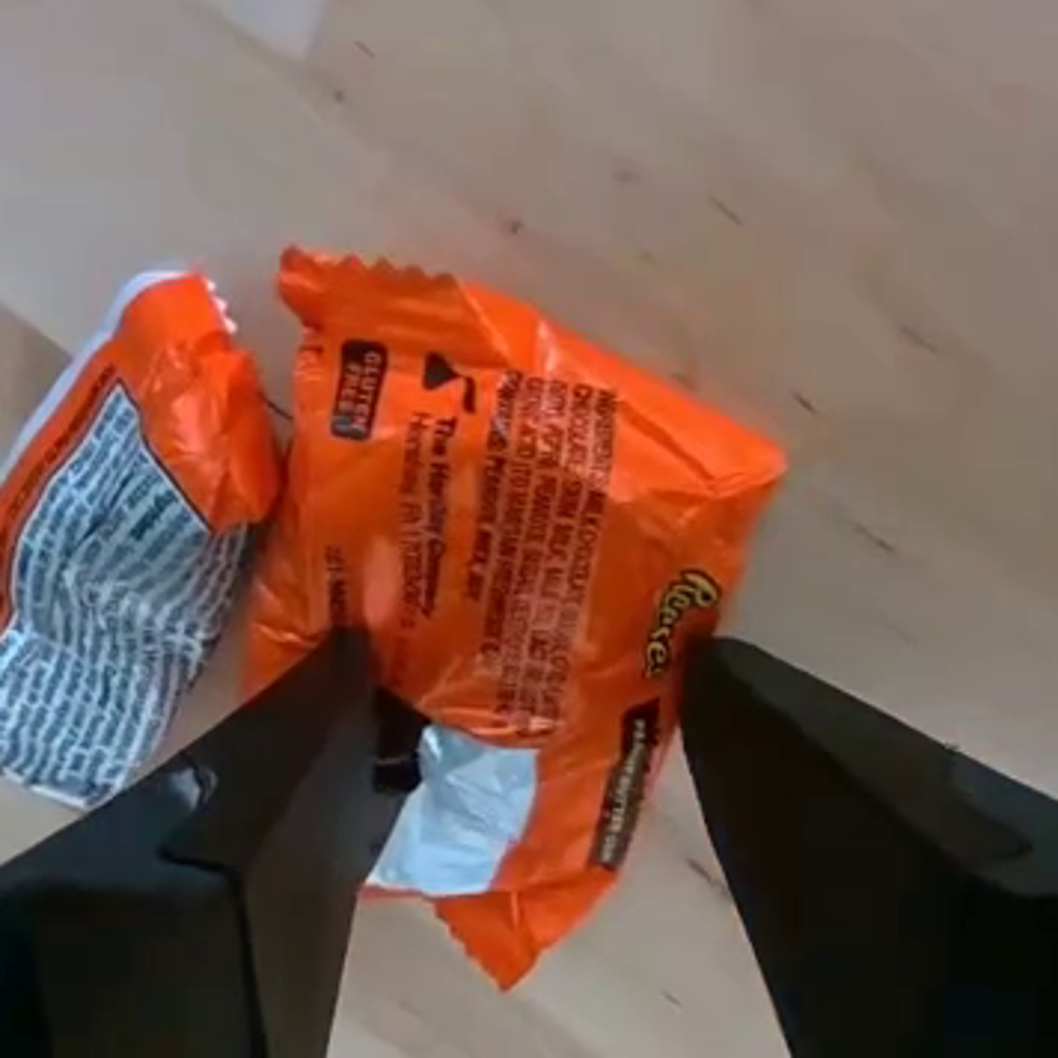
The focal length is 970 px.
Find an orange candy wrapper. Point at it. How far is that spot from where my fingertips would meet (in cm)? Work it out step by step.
Where the fingertips would meet: pixel (557, 683), depth ~ 10.9 cm
Orange candy wrapper: pixel (518, 509), depth ~ 9.1 cm
Ahead = object depth - fingertip depth = 9.1 - 10.9 = -1.8 cm
Right of the fingertips ~ -0.5 cm
Down from the fingertips ~ -1.9 cm
Straight-line distance = sqrt(ahead**2 + right**2 + down**2) = sqrt((-1.8)**2 + (-0.5)**2 + (-1.9)**2) = 2.7 cm
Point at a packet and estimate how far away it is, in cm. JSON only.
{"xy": [123, 503], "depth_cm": 10.0}
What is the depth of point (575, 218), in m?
0.093
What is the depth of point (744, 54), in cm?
8.3
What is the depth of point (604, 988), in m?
0.129
